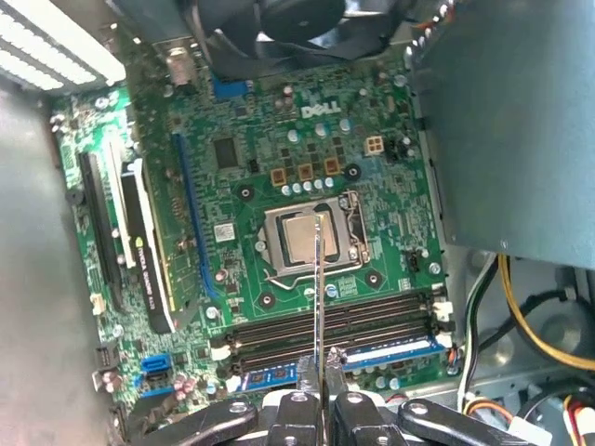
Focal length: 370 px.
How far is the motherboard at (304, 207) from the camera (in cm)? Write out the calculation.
True size ≈ 24.5 cm
Edges: (79, 242), (428, 188)
Size in the image = √((428 - 79)² + (242 - 188)²) = 353 px
Depth = focal length · true size / size in the image = 370 · 24.5 / 353 = 25.7 cm
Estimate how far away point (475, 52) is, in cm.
18.4
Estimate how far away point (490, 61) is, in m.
0.173
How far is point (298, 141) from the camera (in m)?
0.253
